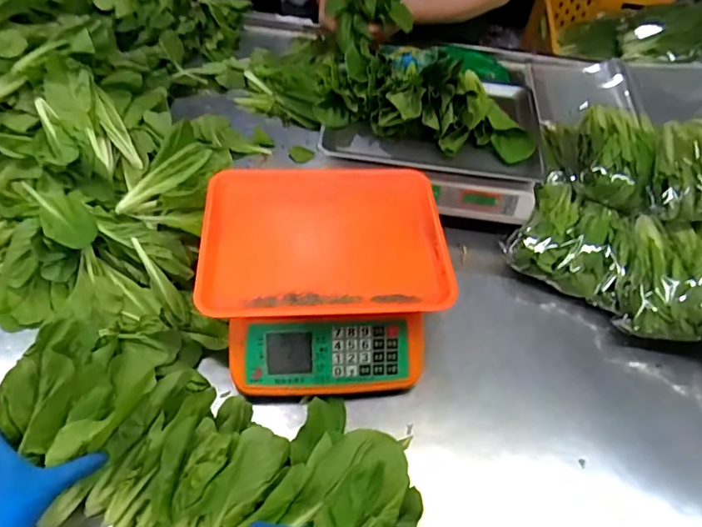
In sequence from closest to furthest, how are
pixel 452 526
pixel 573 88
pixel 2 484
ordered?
1. pixel 2 484
2. pixel 452 526
3. pixel 573 88

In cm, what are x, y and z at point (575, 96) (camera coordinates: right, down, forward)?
(49.7, -36.9, 108.6)

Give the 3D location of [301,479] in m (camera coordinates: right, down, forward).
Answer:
(-0.052, 0.225, 0.511)

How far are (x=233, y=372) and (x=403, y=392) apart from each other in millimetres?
216

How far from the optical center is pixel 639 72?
1.097 m

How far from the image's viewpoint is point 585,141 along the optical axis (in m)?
0.789

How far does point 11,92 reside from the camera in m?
0.690

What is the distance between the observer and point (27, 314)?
64.5cm

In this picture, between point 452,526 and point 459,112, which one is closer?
point 452,526

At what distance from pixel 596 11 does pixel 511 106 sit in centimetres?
102.6

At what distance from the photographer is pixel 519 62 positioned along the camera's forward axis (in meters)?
1.171

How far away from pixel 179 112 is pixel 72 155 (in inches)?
13.58

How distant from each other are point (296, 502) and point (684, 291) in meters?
0.558

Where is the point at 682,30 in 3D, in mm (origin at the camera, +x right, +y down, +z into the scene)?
(782, -549, 1159)

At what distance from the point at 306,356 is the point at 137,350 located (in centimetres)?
20.3

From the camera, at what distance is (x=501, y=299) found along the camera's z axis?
0.719 meters

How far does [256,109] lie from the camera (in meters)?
0.988

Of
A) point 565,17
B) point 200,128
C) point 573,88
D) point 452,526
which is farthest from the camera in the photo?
point 565,17

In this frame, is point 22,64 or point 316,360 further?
point 22,64

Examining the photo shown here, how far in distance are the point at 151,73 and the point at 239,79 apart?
6.68 inches

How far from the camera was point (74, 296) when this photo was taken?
0.654 m

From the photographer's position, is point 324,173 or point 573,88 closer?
point 324,173

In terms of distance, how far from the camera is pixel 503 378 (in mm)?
642
